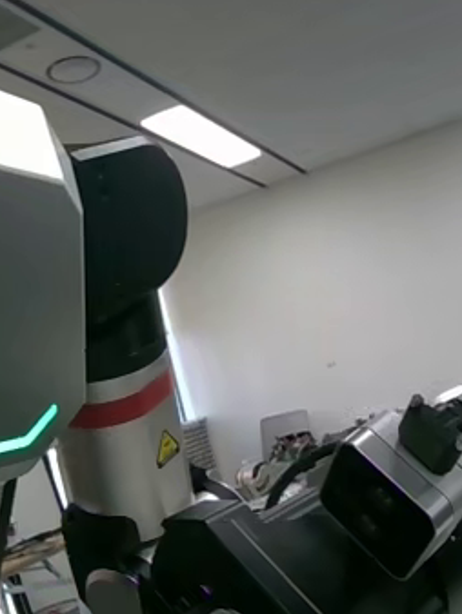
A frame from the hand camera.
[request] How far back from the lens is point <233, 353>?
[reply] That's 244.4 inches.
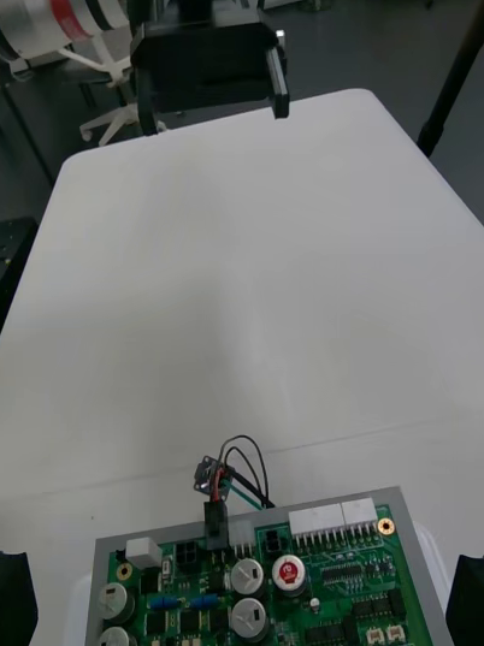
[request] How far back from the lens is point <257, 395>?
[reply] That's 20.9 inches.
